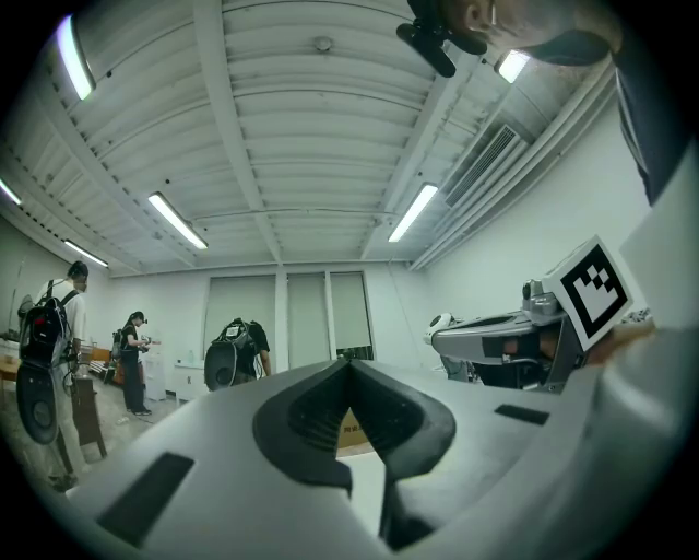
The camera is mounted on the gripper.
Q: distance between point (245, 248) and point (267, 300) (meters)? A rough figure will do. 1.2 m
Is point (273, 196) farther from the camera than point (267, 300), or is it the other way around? Point (267, 300)
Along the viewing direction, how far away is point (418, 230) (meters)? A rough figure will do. 3.1 m
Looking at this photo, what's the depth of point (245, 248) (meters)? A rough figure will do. 3.0 m
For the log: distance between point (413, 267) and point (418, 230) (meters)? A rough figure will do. 1.0 m
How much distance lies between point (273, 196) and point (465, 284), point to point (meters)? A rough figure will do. 3.7 m
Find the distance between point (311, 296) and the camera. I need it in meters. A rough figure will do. 3.5 m
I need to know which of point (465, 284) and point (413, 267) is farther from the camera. Point (413, 267)
